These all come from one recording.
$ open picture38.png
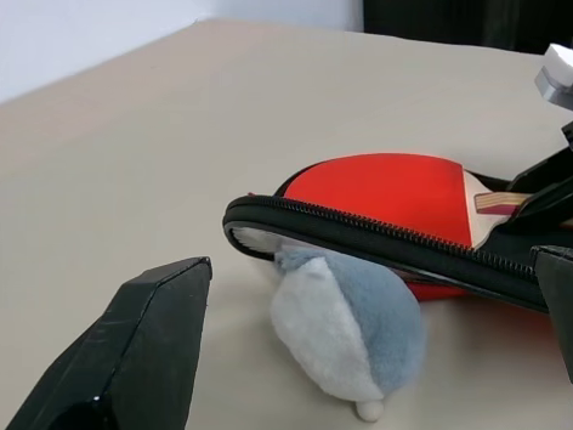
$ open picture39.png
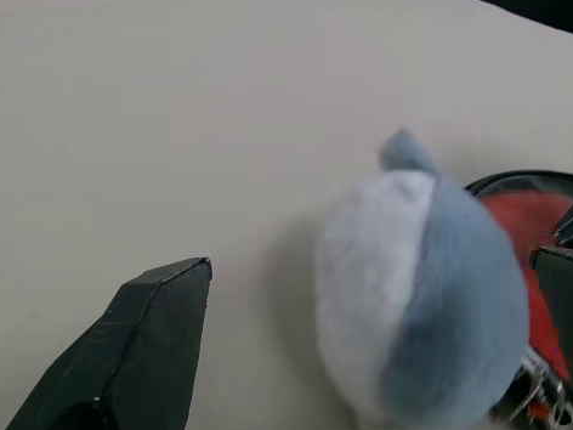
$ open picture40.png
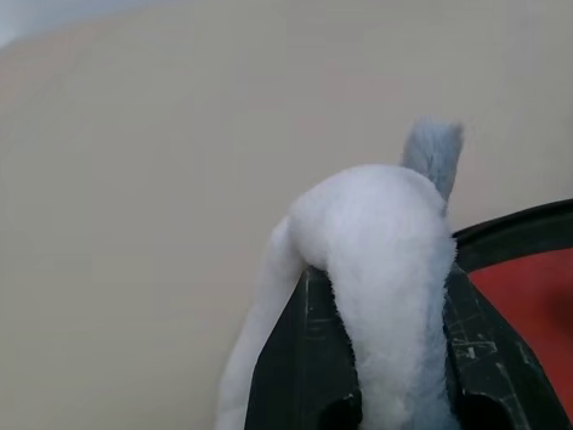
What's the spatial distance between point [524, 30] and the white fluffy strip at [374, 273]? approx 24.4 centimetres
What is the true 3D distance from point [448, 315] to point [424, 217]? 1.6 centimetres or so.
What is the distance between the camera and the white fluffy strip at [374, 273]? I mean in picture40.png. The depth is 6.9 centimetres.
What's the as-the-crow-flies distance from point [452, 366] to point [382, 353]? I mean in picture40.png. 1.0 centimetres
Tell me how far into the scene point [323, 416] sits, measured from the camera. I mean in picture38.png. Maybe 23.2 centimetres.
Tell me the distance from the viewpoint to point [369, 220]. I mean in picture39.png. Approximately 13.0 centimetres.
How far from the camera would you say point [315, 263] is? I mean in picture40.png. Close to 8.4 centimetres.
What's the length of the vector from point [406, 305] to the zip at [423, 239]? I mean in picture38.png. roughly 6.7 centimetres
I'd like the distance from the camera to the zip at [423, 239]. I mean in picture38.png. 16.3 centimetres from the camera.
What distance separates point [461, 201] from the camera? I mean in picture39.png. The camera is 12.9 centimetres from point [461, 201].
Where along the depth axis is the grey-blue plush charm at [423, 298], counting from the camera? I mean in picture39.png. Its depth is about 11.5 centimetres.
